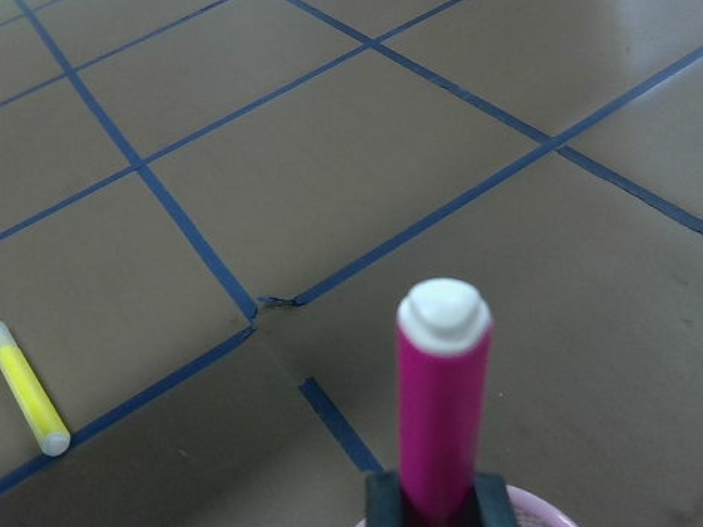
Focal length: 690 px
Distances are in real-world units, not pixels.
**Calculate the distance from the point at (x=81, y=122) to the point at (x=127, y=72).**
88 millimeters

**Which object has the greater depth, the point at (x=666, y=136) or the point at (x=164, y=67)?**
the point at (x=164, y=67)

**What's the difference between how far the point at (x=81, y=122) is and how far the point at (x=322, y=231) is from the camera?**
195 millimeters

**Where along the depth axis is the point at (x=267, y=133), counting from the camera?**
581 millimeters

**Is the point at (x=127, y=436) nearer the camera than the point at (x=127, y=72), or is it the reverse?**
the point at (x=127, y=436)

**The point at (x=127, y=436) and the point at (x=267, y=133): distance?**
285 millimeters

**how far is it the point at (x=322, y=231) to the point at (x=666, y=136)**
244 millimeters

